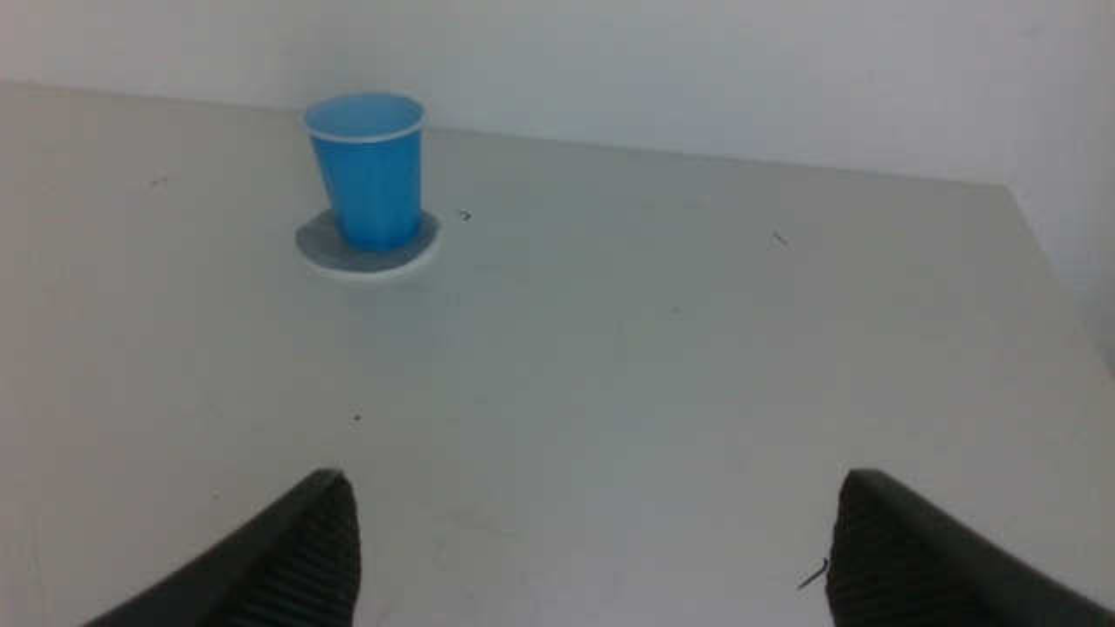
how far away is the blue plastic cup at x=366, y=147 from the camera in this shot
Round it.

43 cm.

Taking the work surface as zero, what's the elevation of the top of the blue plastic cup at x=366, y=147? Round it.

8 cm.

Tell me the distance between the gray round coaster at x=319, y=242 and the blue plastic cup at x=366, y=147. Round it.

9 cm.

